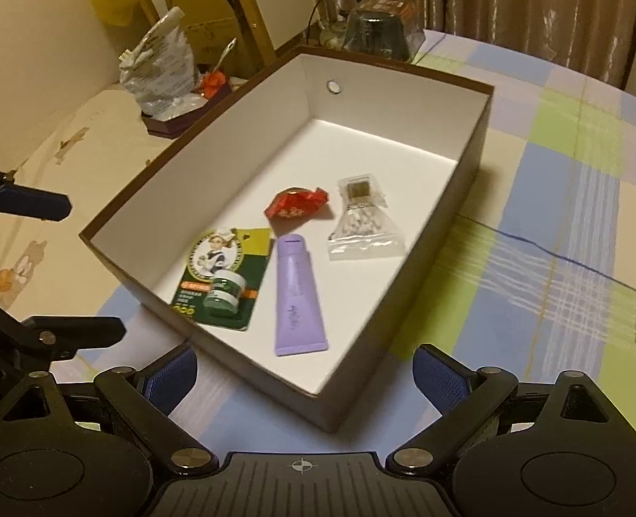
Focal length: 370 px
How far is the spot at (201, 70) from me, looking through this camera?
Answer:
It's roughly 44.8 inches from the lens.
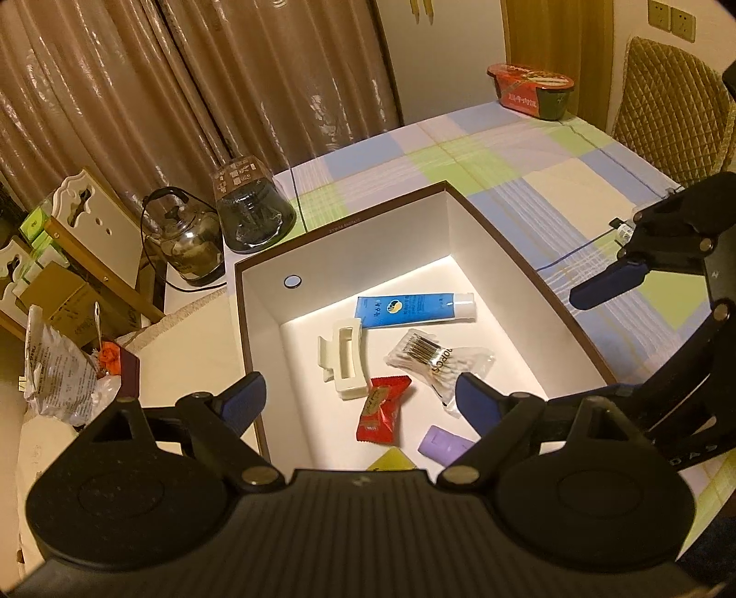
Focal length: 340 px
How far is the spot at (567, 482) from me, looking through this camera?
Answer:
It's roughly 1.9 inches from the lens.
